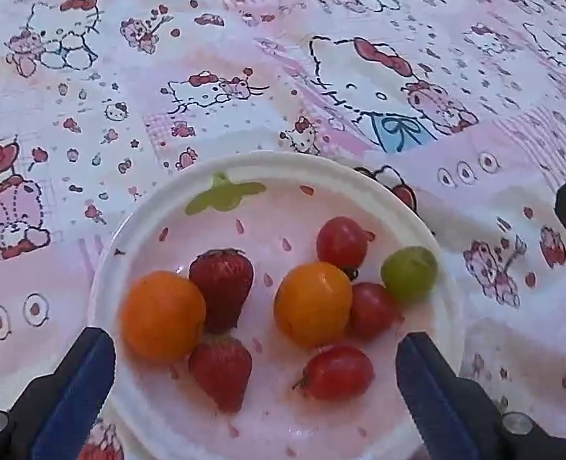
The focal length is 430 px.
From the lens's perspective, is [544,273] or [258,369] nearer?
[258,369]

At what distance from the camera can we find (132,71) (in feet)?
1.029

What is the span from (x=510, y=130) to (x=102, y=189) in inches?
12.41

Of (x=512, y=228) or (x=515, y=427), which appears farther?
(x=512, y=228)

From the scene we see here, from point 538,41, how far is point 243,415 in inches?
20.96

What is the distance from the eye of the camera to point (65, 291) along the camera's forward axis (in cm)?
20.4

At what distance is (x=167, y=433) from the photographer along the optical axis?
17.4 cm

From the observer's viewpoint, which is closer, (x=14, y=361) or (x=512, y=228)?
(x=14, y=361)

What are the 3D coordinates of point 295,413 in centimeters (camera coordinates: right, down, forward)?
(0.7, 9.5, 20.7)

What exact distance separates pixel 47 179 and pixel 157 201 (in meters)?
0.078

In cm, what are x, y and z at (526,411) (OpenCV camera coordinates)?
(14.9, 10.9, 21.2)

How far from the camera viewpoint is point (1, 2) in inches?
13.58

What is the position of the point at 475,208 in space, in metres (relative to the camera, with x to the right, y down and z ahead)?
(0.133, -0.014, 0.275)

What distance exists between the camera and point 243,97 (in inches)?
12.05

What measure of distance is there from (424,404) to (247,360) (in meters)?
0.119

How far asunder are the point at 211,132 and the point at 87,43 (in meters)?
0.168

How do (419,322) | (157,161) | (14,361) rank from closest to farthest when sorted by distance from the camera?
(14,361) < (419,322) < (157,161)

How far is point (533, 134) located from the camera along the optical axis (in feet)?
1.040

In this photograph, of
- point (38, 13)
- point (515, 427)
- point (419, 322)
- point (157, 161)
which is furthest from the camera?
point (38, 13)

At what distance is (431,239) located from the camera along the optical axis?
0.250 metres

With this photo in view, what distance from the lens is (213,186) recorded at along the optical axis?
0.838ft

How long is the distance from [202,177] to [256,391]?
0.128m

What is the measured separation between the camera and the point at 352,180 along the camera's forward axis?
26.8cm
